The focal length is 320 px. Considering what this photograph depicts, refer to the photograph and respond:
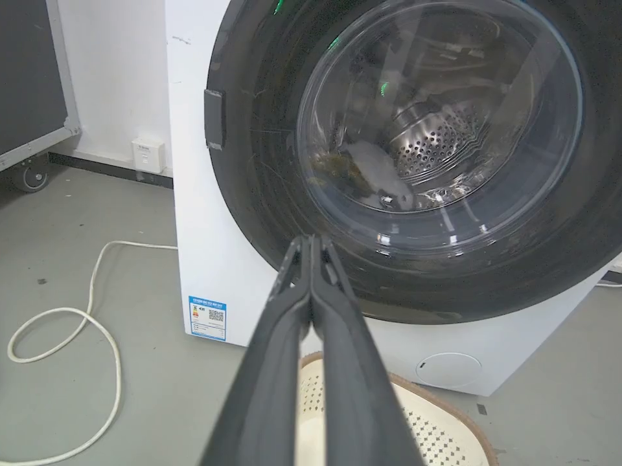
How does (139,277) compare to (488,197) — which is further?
(139,277)

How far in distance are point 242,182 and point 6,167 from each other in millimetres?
830

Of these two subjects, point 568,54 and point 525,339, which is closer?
point 568,54

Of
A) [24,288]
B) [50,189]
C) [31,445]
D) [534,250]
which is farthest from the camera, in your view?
[50,189]

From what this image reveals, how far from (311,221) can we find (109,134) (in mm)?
948

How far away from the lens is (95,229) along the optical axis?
868mm

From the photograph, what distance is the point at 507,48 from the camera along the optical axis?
0.31 m

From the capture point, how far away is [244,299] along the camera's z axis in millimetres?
541

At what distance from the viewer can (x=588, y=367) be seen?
29.20 inches

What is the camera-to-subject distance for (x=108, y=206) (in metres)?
0.96

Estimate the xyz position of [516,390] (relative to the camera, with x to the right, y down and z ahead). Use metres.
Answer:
(0.439, 0.339, 0.667)

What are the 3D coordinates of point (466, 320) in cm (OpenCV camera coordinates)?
(21.0, 11.9, 42.7)

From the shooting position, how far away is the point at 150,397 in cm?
54.3

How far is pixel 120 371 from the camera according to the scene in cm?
57.1

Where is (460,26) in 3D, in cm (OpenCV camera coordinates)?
(14.9, -20.6, 30.3)

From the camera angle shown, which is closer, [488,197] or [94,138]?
[488,197]

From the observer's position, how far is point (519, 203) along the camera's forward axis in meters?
0.39

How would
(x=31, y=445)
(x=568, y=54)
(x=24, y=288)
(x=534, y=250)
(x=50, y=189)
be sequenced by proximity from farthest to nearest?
1. (x=50, y=189)
2. (x=24, y=288)
3. (x=31, y=445)
4. (x=534, y=250)
5. (x=568, y=54)

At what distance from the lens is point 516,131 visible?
0.37 meters

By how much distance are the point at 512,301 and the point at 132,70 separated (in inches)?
42.14

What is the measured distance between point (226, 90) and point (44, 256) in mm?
746

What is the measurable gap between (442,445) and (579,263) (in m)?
0.33

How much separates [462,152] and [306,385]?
40.6cm
